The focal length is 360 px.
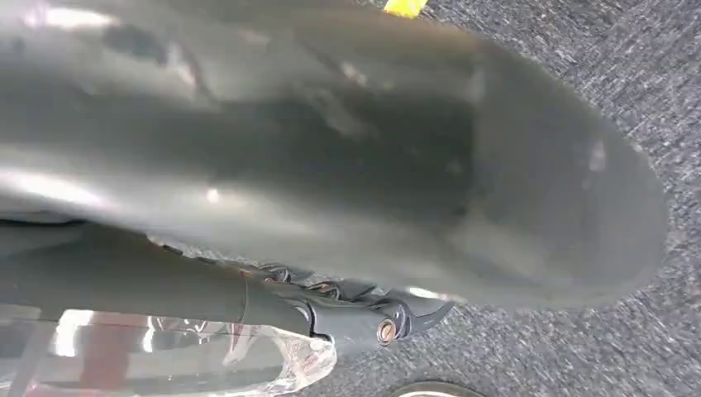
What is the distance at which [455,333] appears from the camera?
65.3 centimetres

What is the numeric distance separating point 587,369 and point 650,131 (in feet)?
1.250

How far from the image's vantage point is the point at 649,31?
0.482 meters

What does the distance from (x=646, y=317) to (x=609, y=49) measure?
0.398 m

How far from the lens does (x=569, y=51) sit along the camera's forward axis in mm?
522

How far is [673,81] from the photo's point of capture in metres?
0.479

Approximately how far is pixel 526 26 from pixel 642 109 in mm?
203

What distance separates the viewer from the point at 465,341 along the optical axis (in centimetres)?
64.7

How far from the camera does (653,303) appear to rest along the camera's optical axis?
525 millimetres

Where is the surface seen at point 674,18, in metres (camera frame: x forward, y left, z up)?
(0.470, -0.427, 0.241)

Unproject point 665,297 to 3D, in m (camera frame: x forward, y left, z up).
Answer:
(0.518, -0.459, -0.141)

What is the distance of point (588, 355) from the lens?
1.869ft

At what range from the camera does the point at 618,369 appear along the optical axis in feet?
1.823

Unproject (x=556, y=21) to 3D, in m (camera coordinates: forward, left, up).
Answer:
(0.523, -0.304, 0.265)

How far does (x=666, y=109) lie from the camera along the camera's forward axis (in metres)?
0.486
